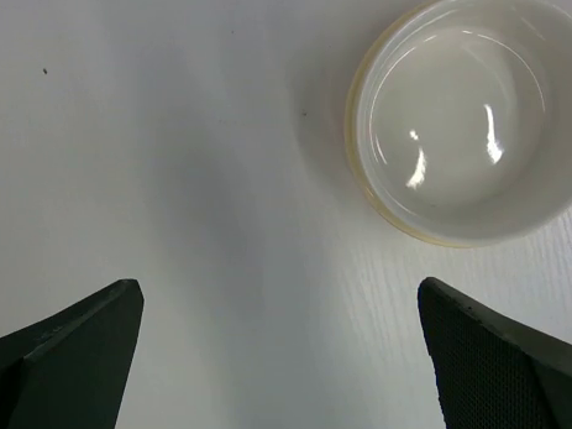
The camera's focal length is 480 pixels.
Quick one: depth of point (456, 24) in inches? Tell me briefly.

Estimated at 9.3 inches.

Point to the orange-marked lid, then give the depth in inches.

I can't answer that: there isn't an orange-marked lid in the photo.

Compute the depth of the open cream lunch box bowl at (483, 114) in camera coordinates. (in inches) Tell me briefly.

It's about 10.0 inches away.

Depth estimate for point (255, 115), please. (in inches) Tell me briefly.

Somewhere near 10.6 inches.

